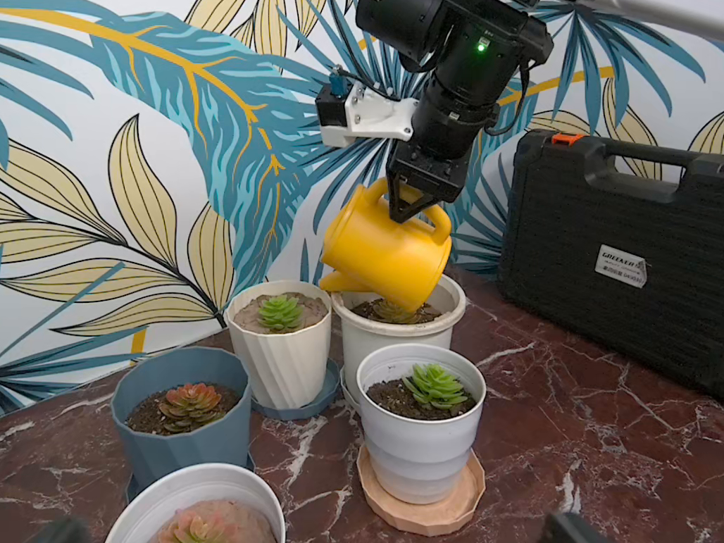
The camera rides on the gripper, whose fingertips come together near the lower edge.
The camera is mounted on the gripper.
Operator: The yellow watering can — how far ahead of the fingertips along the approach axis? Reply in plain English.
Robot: 38.9 cm.
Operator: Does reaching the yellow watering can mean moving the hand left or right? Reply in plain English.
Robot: I'm going with right.
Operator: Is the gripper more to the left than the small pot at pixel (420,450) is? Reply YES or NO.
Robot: YES
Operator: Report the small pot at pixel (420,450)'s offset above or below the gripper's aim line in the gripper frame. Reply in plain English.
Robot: Go 26.0 cm down.
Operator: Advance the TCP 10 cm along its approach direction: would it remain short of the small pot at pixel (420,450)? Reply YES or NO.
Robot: YES
